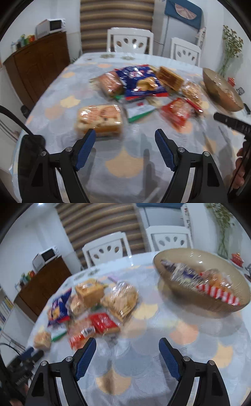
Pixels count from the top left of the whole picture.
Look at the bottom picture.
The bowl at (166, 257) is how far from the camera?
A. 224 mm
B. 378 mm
A.
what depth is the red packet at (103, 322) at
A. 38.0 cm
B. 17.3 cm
B.
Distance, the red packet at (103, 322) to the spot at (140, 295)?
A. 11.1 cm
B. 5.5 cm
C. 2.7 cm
A.
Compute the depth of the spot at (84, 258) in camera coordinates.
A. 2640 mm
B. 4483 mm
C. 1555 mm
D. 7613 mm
C.
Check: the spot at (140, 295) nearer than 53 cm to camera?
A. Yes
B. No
A.
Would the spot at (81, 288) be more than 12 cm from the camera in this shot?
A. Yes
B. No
A.
